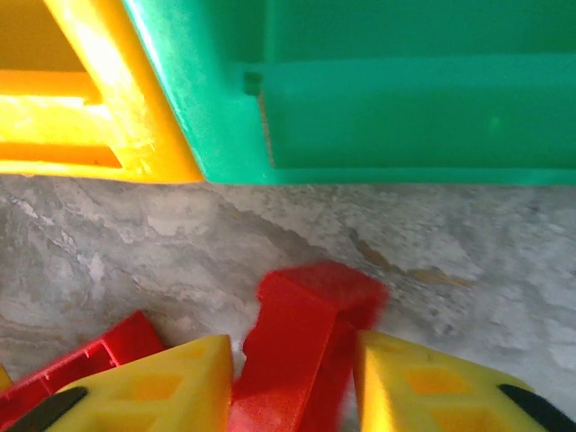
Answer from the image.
Point (x=226, y=99) appears at a camera distance of 56 millimetres.
The distance of point (x=322, y=114) from point (x=67, y=279) is about 112 millimetres.
Point (x=67, y=279) is at a depth of 123 millimetres.
